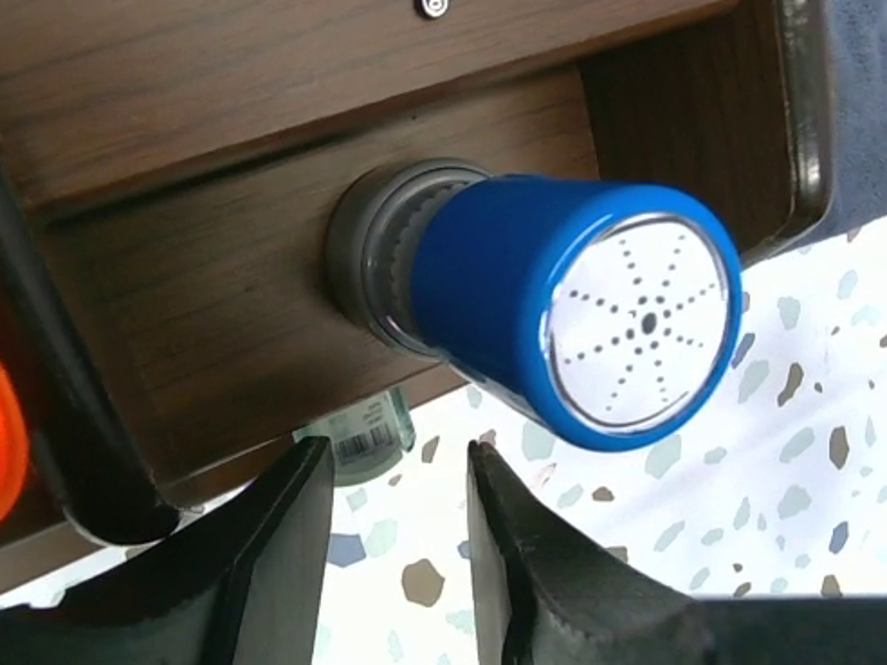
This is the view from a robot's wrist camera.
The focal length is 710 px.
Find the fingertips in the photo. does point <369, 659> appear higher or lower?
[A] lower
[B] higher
A

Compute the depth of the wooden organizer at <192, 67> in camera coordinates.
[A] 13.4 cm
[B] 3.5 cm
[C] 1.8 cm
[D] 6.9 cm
D

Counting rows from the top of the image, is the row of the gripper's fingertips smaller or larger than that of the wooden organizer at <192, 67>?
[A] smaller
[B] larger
B

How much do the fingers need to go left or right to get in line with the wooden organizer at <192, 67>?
1.6 cm to the left

